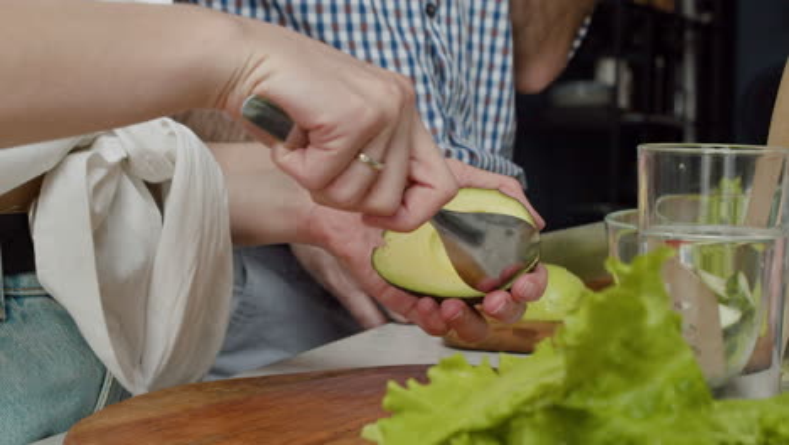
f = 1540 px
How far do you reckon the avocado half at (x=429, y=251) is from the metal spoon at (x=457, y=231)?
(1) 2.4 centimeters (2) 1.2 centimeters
(1)
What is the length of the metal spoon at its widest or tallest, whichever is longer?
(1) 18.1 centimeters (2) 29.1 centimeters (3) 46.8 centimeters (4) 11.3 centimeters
(1)
